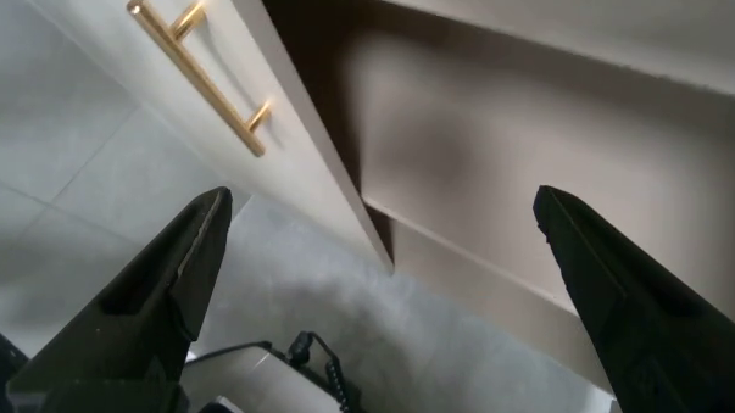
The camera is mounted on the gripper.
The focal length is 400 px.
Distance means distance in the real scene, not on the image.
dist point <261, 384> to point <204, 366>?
0.10 metres
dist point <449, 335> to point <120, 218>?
0.65 metres
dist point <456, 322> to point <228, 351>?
0.43 metres
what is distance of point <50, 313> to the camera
0.66 metres
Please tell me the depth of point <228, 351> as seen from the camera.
0.65 metres
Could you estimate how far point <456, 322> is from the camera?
0.80 metres
